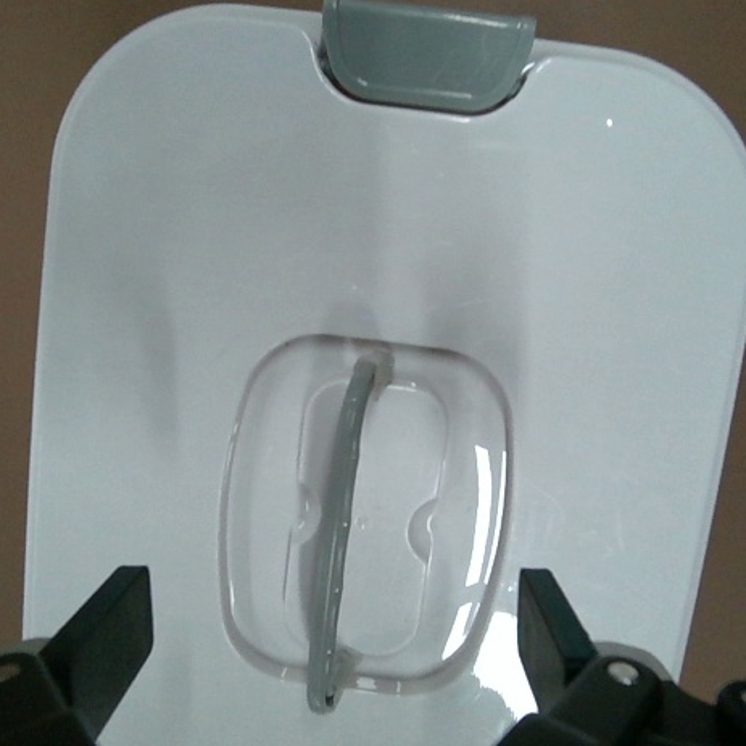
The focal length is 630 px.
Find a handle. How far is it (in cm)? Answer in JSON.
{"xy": [331, 664], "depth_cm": 21.6}
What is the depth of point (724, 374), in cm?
20.2
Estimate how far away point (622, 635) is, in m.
0.22
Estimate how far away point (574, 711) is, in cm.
9.2
